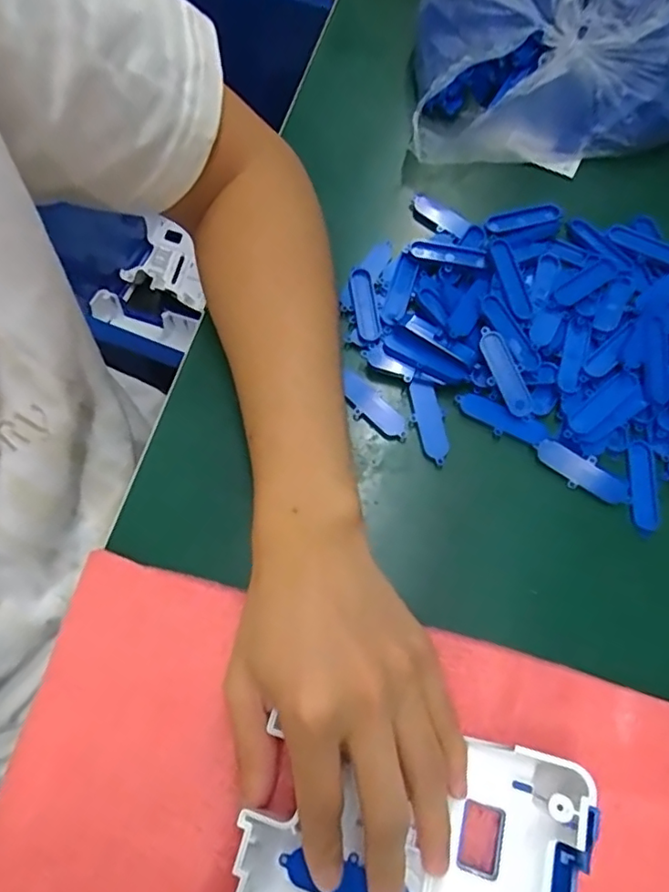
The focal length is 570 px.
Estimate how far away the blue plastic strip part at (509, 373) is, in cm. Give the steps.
Edges: (484, 327), (526, 417)
Real size ≈ 5.8 cm
Apparent size = √((526 − 484)² + (417 − 327)²) = 99 px
Distance = focal length × real size ÷ apparent size = 570 × 5.8 ÷ 99 = 33.4 cm
